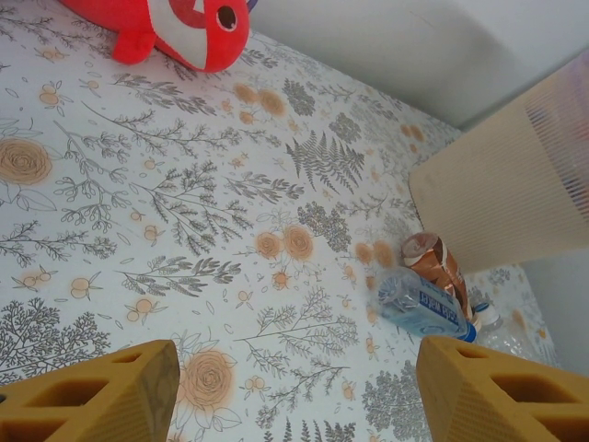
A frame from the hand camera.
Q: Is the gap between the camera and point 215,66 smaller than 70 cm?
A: Yes
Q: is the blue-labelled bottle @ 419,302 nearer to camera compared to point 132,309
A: No
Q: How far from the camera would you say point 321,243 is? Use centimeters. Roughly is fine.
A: 43 cm
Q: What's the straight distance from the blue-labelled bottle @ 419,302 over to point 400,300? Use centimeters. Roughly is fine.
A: 2 cm
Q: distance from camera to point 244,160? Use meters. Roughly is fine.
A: 0.41 m
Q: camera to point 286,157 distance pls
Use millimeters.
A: 453 mm
